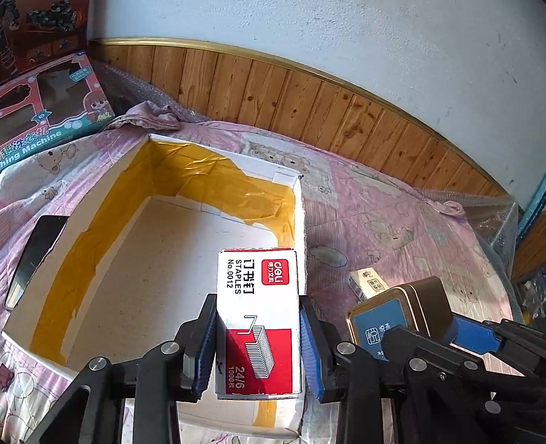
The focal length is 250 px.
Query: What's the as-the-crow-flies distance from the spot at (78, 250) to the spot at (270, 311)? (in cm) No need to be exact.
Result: 22 centimeters
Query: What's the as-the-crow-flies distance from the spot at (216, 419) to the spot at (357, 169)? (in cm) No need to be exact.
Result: 69 centimeters
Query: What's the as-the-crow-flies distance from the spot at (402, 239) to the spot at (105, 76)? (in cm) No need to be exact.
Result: 90 centimeters
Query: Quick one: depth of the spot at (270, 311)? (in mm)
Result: 101 millimeters
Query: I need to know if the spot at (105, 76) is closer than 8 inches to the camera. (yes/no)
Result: No
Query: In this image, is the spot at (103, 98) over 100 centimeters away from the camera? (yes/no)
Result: No
